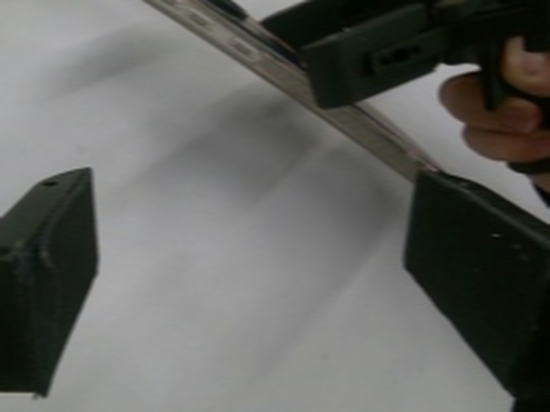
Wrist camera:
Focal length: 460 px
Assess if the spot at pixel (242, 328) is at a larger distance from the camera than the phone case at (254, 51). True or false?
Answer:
True
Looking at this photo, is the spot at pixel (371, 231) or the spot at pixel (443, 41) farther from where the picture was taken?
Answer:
The spot at pixel (371, 231)
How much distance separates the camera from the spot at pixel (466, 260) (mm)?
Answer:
93 millimeters
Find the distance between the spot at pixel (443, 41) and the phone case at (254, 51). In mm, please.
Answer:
64 millimeters
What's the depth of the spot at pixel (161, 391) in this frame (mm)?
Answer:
174 millimeters
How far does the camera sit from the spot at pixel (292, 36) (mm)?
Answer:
229 millimeters
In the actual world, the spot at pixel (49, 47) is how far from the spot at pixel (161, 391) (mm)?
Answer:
167 millimeters
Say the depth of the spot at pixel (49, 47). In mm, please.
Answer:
208 millimeters
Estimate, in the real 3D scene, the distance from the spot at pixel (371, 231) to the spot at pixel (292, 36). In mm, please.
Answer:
121 millimeters
